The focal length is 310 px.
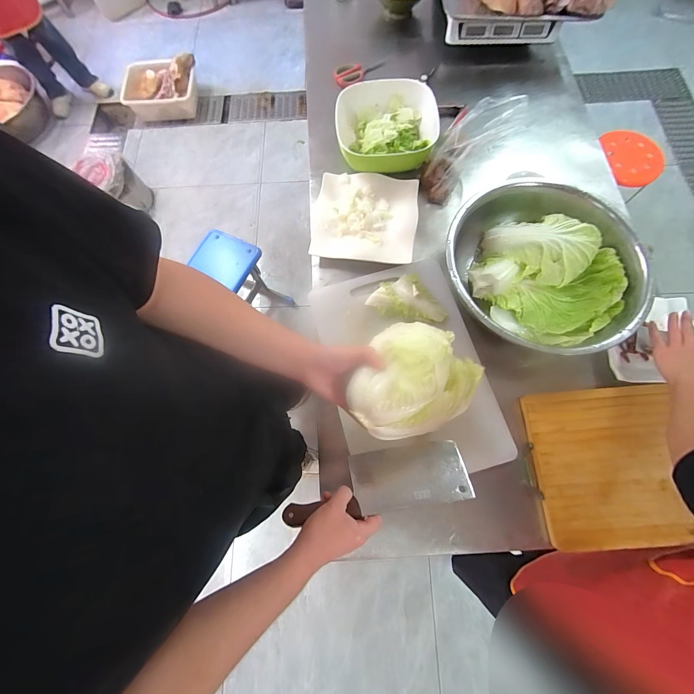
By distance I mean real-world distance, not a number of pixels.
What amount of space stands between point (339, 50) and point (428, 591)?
1.982m

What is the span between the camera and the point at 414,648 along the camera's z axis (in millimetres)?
1172

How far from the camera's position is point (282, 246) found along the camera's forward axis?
5.628 ft

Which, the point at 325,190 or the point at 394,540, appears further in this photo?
the point at 325,190

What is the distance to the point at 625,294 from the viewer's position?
24.83 inches

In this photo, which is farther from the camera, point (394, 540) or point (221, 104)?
point (221, 104)

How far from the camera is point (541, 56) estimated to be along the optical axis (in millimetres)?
962

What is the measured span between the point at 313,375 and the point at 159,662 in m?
0.348

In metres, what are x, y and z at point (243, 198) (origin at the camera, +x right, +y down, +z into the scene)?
(-0.614, -0.884, 1.843)

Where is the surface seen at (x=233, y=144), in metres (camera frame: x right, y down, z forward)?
(-0.728, -1.297, 1.987)

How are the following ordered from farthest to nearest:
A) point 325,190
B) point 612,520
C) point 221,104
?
point 221,104
point 325,190
point 612,520

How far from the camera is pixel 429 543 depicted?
569 mm

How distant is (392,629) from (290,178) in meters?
2.295

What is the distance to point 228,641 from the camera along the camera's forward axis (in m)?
0.342

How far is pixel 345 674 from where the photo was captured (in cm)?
118.4

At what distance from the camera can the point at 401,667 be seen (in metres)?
1.169

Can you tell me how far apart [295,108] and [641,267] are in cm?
221.4

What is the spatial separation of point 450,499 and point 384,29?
1475 mm

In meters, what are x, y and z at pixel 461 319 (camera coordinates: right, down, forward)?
(0.264, -0.063, 0.715)

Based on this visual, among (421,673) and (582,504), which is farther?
(421,673)

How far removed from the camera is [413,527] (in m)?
0.579

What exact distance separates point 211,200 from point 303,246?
65.7 centimetres

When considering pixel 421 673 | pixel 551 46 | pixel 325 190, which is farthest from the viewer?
pixel 421 673
